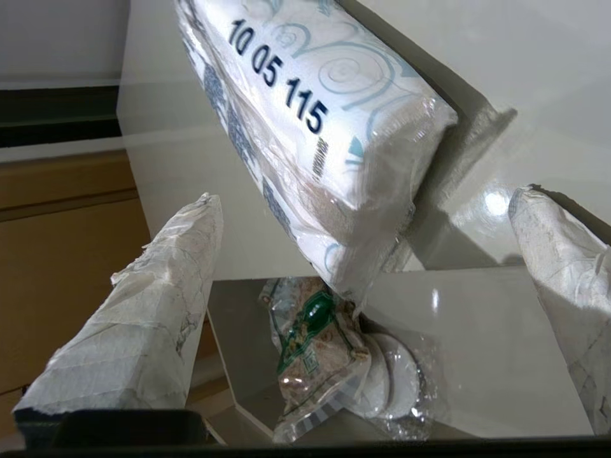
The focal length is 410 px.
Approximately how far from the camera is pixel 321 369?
1.778ft

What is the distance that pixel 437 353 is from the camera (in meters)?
0.442

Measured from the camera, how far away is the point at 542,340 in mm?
327

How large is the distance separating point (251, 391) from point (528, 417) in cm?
56.3

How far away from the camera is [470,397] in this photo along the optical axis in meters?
0.415

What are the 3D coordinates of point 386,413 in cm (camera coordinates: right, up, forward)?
(10.9, -24.9, 54.2)

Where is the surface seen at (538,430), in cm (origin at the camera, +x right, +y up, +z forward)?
(21.0, -18.2, 35.0)

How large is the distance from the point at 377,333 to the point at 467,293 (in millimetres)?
179

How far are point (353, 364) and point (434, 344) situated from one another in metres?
0.128

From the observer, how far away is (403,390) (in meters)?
0.501

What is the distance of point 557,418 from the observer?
0.331 m

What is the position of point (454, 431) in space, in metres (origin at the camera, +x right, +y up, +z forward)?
(0.162, -0.220, 0.431)

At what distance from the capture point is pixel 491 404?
394 millimetres

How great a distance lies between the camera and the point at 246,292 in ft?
2.782

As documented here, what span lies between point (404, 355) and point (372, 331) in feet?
0.226

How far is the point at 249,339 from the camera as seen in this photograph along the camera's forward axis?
837mm

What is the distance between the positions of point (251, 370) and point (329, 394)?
0.927 feet
